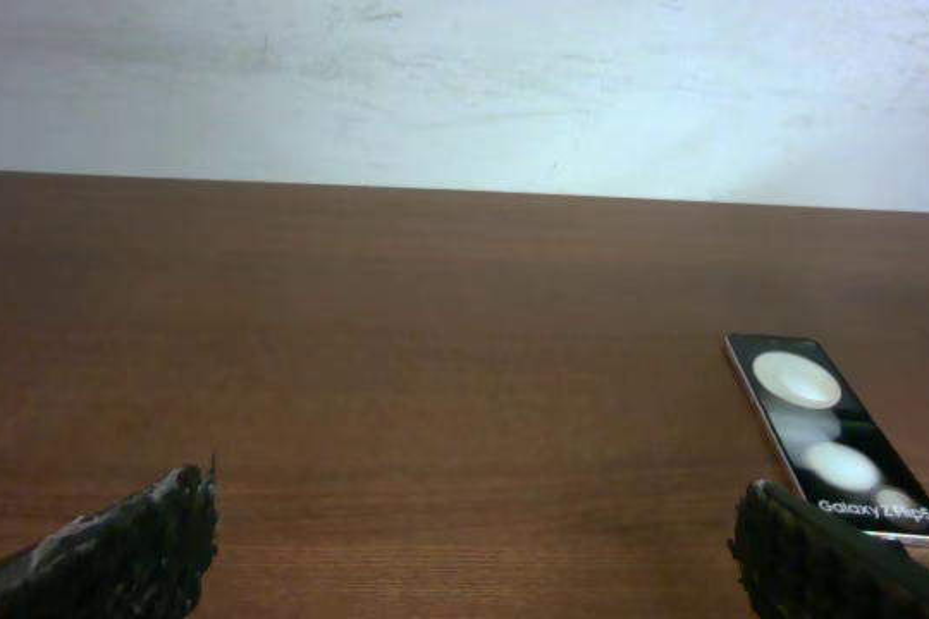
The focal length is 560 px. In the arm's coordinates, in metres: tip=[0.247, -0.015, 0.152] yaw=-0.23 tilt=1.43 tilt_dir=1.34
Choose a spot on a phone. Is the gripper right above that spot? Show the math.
Phone: at (854, 478)
Where the gripper would land: below the image
Offset right in the image ≈ 0.219 m
Offset up in the image ≈ 0.149 m
Image right, in the arm's axes = (cos(yaw), sin(yaw)) = (cos(-0.23), sin(-0.23)) = (0.974, -0.228)
Image up, in the arm's axes = (-sin(yaw), cos(yaw)) = (0.228, 0.974)
Move = offset right * image right + offset up * image up = 0.219 * (0.974, -0.228) + 0.149 * (0.228, 0.974) = (0.247, 0.095) m
Target = tip + move = (0.247, -0.015) + (0.247, 0.095) = (0.494, 0.080) m
Distance to move = sqrt(0.247^2 + 0.095^2) = 0.265 m
Lined up (within 0.02 m)? 0.265 >= 0.02, so no
